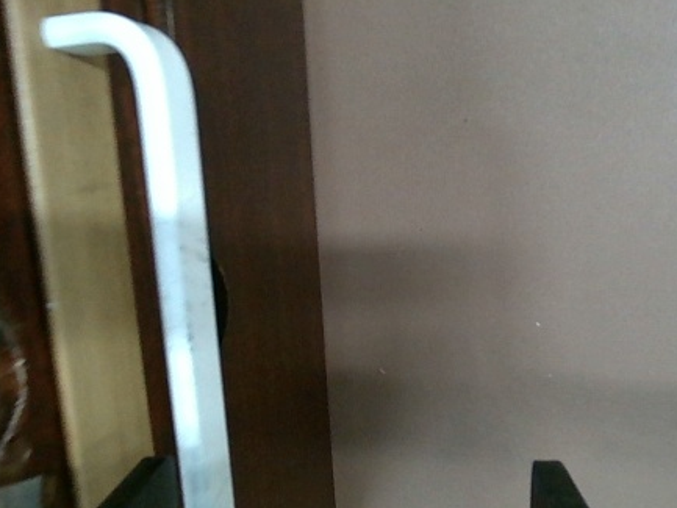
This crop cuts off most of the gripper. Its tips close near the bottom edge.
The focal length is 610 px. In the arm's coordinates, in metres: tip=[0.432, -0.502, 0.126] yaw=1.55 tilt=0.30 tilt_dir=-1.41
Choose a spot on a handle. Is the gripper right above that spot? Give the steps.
Handle: at (89, 33)
Where the gripper would land: (452, 354)
Offset right in the picture ≈ -0.059 m
Offset up in the picture ≈ 0.122 m
Picture right, in the arm's axes = (cos(yaw), sin(yaw)) = (cos(1.55), sin(1.55)) = (0.021, 1.000)
Picture up, in the arm's axes = (-sin(yaw), cos(yaw)) = (-1.000, 0.021)
Move = offset right * picture right + offset up * picture up = -0.059 * (0.021, 1.000) + 0.122 * (-1.000, 0.021) = (-0.123, -0.056) m
Goal = tip + move = (0.432, -0.502) + (-0.123, -0.056) = (0.309, -0.558) m
Distance to move = sqrt((-0.123)^2 + (-0.056)^2) = 0.135 m
Lined up (within 0.02 m)? 0.135 >= 0.02, so no
